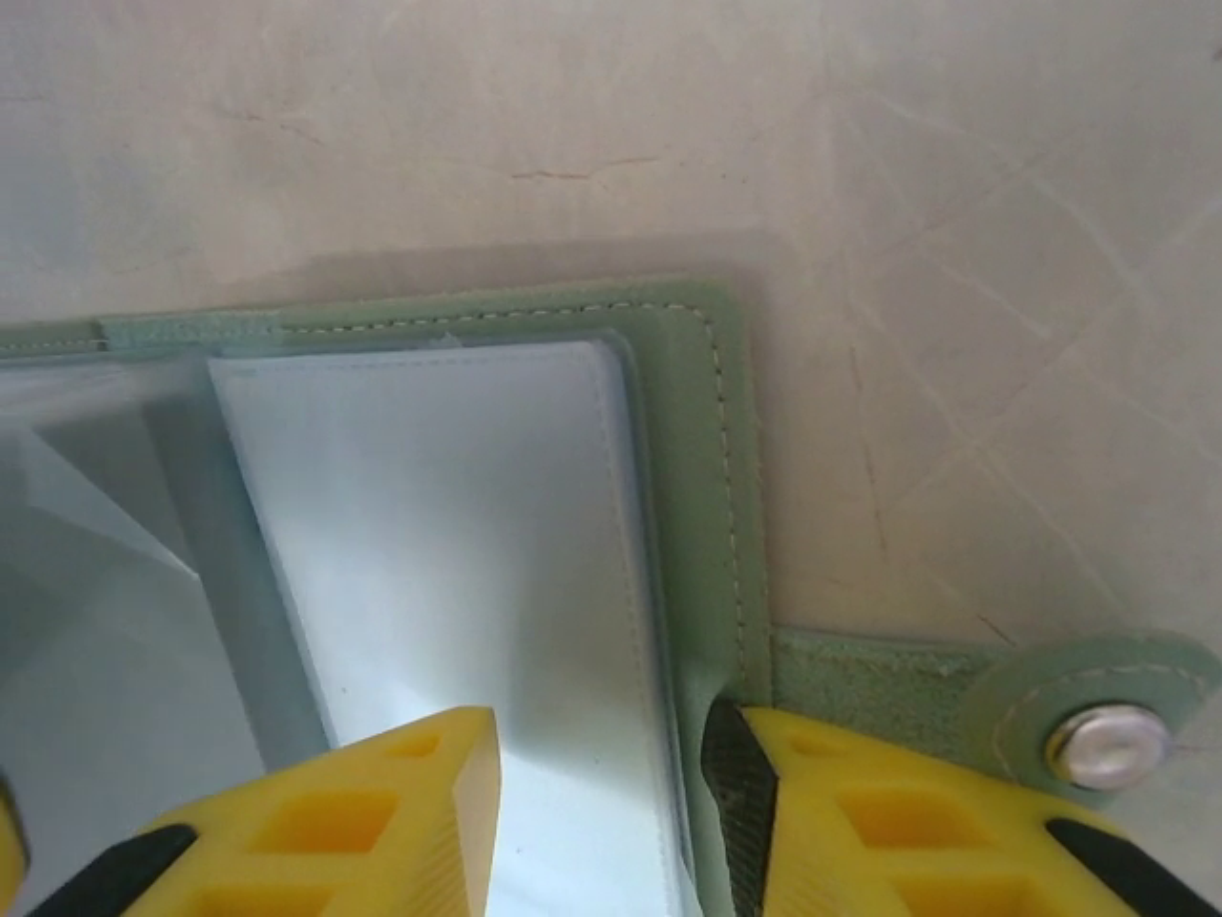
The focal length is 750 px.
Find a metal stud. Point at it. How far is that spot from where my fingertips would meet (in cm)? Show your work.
Where the fingertips would meet: pixel (614, 744), depth ≈ 9.3 cm
Metal stud: pixel (1098, 747), depth ≈ 7.8 cm
Ahead = object depth - fingertip depth = 7.8 - 9.3 = -1.5 cm
Right of the fingertips ≈ 5.0 cm
Down from the fingertips ≈ -0.5 cm
Total distance = sqrt(ahead^2 + right^2 + down^2) = sqrt((-1.5)^2 + 5.0^2 + (-0.5)^2) = 5.2 cm
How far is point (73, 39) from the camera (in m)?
0.10
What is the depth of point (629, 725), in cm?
9.0
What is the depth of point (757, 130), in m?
0.07
